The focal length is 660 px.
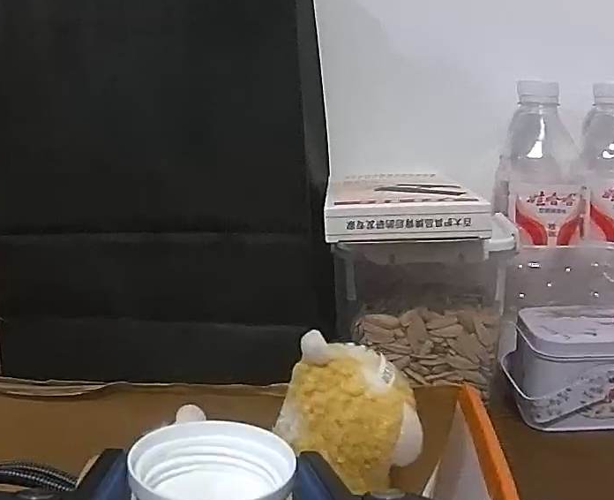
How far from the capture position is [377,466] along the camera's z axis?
0.252 m

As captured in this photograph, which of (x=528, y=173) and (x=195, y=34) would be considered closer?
(x=195, y=34)

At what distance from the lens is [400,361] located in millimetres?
425

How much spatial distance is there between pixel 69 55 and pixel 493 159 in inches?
13.08

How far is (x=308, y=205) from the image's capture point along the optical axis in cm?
41.5

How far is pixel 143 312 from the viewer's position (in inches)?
17.86

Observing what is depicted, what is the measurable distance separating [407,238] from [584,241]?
0.588 feet

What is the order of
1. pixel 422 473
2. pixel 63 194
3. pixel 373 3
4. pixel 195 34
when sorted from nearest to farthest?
pixel 422 473 < pixel 195 34 < pixel 63 194 < pixel 373 3

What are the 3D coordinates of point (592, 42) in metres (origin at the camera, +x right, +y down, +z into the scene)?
(0.234, -0.168, 0.480)

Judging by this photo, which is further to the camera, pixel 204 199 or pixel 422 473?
pixel 204 199

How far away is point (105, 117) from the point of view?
437 millimetres

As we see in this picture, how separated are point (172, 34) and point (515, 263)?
0.291 meters

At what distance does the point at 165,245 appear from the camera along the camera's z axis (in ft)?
1.450

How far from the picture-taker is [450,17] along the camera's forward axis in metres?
0.494

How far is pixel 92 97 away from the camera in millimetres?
437

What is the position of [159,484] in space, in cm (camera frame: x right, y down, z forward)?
(-2.9, 4.7, 12.3)

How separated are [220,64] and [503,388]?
29.8cm

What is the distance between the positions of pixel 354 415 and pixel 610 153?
33.7 centimetres

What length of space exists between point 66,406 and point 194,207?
16.4 centimetres

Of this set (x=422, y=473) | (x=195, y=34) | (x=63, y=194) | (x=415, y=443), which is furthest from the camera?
(x=63, y=194)

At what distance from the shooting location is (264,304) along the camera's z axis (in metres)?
0.436

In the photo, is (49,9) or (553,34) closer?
(49,9)

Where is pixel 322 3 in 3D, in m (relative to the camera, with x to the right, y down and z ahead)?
(0.016, -0.198, 0.506)
